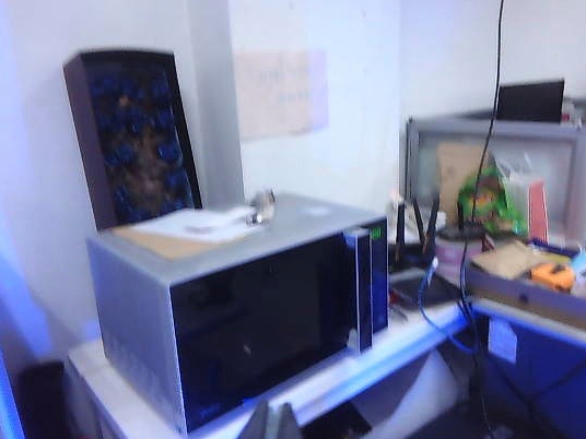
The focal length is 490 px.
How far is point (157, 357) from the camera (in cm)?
73.8
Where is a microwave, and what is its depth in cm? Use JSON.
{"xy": [206, 330], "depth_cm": 71.4}
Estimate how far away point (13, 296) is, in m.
1.120
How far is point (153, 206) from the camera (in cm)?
113.6
